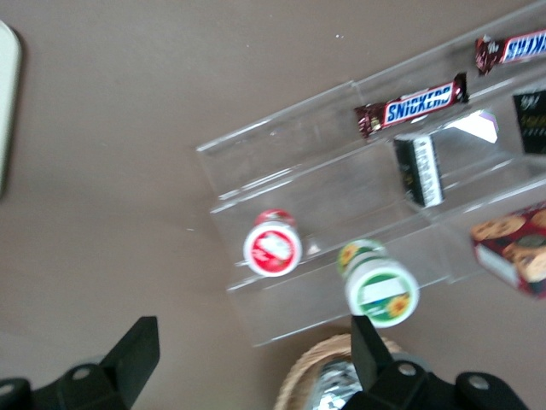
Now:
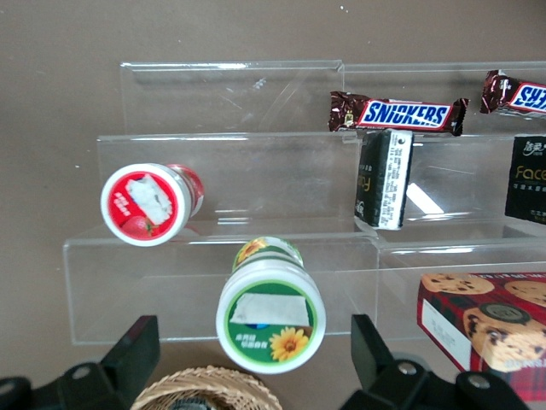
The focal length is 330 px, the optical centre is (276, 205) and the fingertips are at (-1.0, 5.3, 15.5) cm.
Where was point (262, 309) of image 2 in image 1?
[375, 292]
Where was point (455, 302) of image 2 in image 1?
[496, 244]
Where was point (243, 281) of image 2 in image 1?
[359, 282]
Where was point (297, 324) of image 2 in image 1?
[399, 293]
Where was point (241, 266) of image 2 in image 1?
[351, 271]
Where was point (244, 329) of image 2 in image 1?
[369, 306]
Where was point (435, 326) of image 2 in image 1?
[489, 262]
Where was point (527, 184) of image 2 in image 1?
[534, 128]
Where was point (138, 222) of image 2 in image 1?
[274, 262]
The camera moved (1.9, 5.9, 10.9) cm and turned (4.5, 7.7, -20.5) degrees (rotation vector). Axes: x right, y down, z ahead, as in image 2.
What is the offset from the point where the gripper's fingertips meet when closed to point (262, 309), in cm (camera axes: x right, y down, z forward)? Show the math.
Match in image 1: (375, 292)
Lens distortion: small
With the camera's turn undone = (375, 292) rotated by (-4.5, -7.7, 20.5) degrees = (290, 339)
Parallax in y = 339 - 309 = 30 px
Pixels from centre = 339 - 205 = 134 px
Depth = (focal length * move down - pixels from centre * move ahead) / parallax = (330 * 5.9 - 134 * 10.9) / 30 = (1947 - 1460.6) / 30 = 486.4 / 30 = 16.2 cm
Right of the camera = (x - centre x) * depth / focal length = (262 - 276) * 16.2 / 330 = -0.7 cm
Down from the camera = (y - centre y) * depth / focal length = (309 - 205) * 16.2 / 330 = 5.1 cm
From the fingertips = (right, down, depth) - fingertips = (-0.7, 5.1, 16.2) - (-1.0, 5.3, 15.5) = (0.3, -0.2, 0.7) cm
Between the fingers? maybe
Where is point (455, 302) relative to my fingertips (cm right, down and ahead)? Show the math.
Match in image 1: (496, 244)
Lens distortion: small
With the camera's turn undone = (496, 244) rotated by (-4.5, -7.7, 20.5) degrees = (412, 330)
Parallax in x = 412 - 455 = -43 px
Pixels from centre = 412 - 276 = 136 px
Depth = (focal length * move right - pixels from centre * move ahead) / parallax = (330 * 1.9 - 136 * 10.9) / (-43) = (627 - 1482.4) / (-43) = -855.4 / (-43) = 19.9 cm
Right of the camera = (x - centre x) * depth / focal length = (455 - 276) * 19.9 / 330 = 10.8 cm
Down from the camera = (y - centre y) * depth / focal length = (302 - 205) * 19.9 / 330 = 5.8 cm
From the fingertips = (right, down, depth) - fingertips = (10.8, 5.8, 19.9) - (-1.0, 5.3, 15.5) = (11.8, 0.5, 4.4) cm
Between the fingers? no
